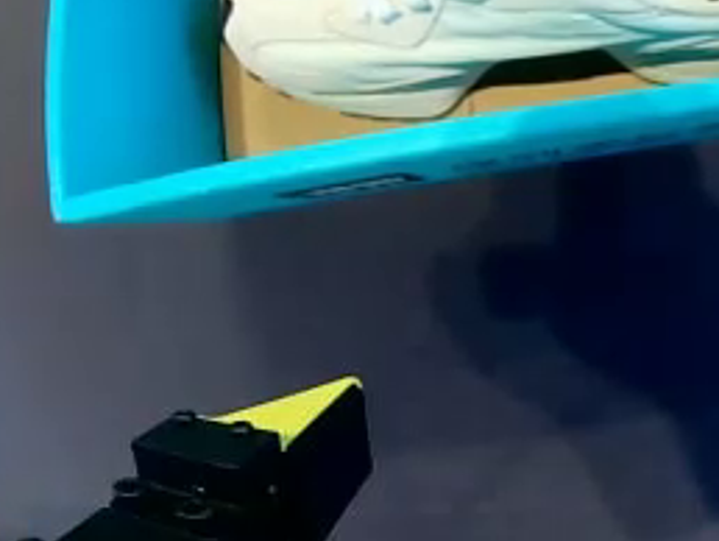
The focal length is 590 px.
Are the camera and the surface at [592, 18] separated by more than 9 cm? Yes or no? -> Yes.
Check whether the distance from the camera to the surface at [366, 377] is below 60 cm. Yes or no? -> Yes.
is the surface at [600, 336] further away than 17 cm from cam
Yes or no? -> Yes.
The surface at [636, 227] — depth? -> Close to 27.2 cm.
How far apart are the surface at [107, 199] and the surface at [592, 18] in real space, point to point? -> approx 18.5 cm
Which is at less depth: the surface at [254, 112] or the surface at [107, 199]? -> The closer one is the surface at [107, 199].
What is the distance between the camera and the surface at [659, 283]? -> The depth is 27.2 cm.
